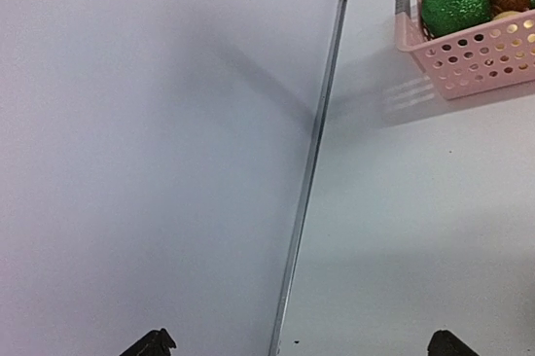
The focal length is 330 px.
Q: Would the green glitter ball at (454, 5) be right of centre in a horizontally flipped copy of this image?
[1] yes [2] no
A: [2] no
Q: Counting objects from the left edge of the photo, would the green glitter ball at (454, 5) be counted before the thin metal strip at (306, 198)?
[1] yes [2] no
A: [2] no
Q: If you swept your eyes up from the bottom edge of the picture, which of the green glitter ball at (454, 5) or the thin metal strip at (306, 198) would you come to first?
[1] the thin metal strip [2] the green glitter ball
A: [1] the thin metal strip
